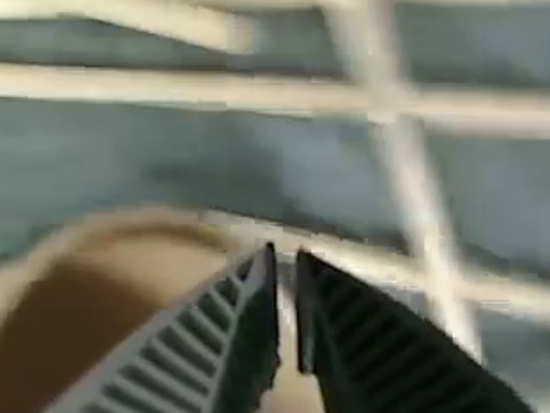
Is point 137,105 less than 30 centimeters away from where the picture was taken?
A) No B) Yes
B)
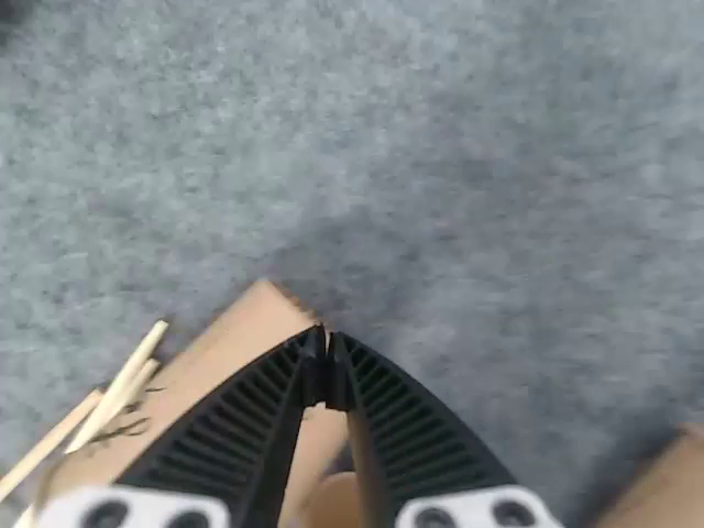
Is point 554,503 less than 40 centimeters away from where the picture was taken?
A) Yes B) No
A)
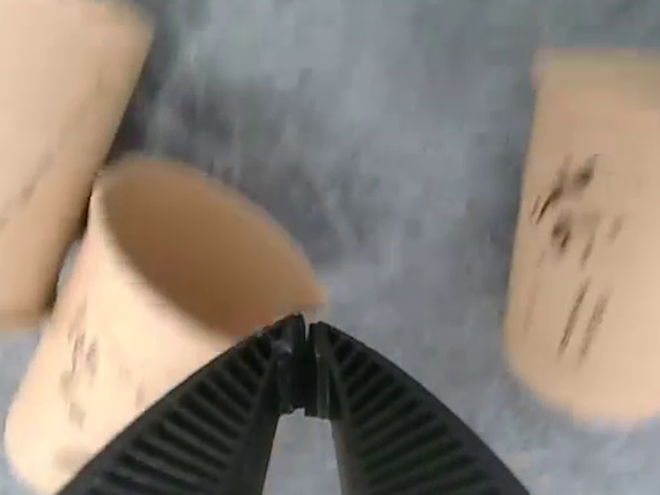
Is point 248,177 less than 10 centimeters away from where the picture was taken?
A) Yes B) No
B)
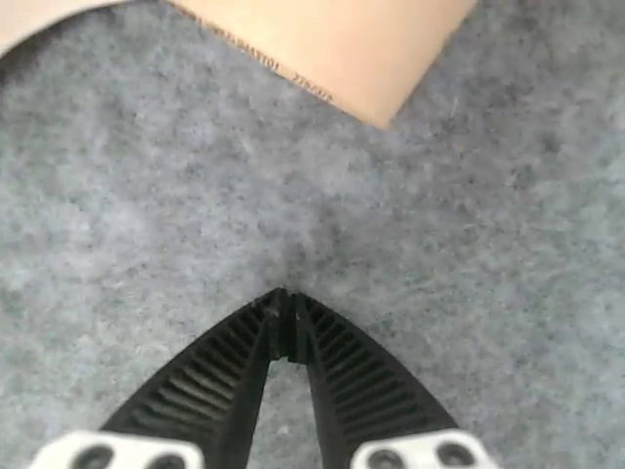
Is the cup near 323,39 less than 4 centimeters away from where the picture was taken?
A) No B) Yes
A)
